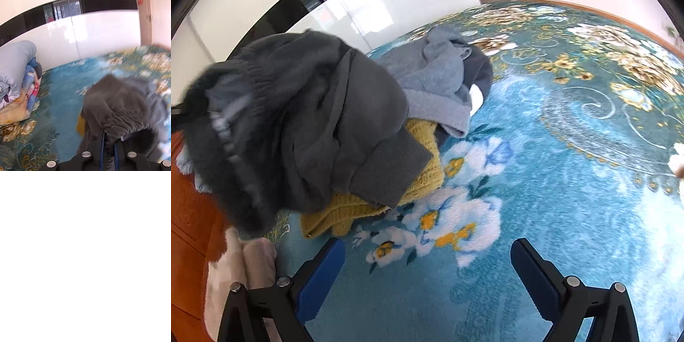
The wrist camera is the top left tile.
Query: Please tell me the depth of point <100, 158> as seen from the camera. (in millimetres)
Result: Roughly 66 millimetres from the viewpoint.
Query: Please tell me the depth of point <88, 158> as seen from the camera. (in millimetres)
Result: Roughly 65 millimetres from the viewpoint.
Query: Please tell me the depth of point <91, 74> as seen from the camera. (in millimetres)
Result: Roughly 838 millimetres from the viewpoint.
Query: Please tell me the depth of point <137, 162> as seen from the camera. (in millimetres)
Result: Roughly 55 millimetres from the viewpoint.
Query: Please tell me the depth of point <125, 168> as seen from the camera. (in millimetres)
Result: Roughly 56 millimetres from the viewpoint.
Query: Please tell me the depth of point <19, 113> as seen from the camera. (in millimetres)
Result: Roughly 560 millimetres from the viewpoint.
